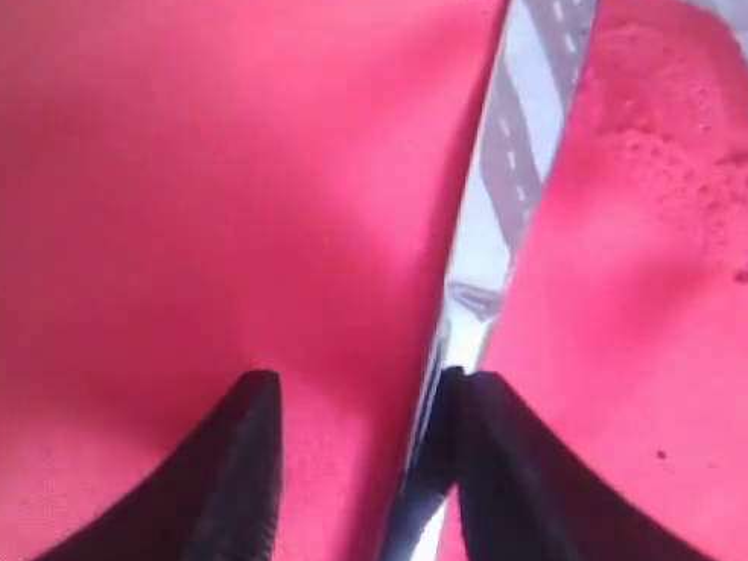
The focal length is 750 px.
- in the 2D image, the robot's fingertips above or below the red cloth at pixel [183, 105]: Below.
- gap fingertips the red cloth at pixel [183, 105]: 6 cm.
